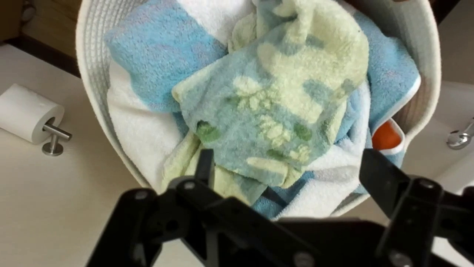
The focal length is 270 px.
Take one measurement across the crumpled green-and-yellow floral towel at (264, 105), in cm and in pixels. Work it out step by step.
Actual span ≈ 13.7 cm
Edge pixels: (217, 60), (318, 157)
Apparent span = √((318 − 217)² + (157 − 60)²) = 140 px
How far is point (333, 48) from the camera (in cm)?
20.7
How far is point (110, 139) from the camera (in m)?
0.351
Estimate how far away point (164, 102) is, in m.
0.260
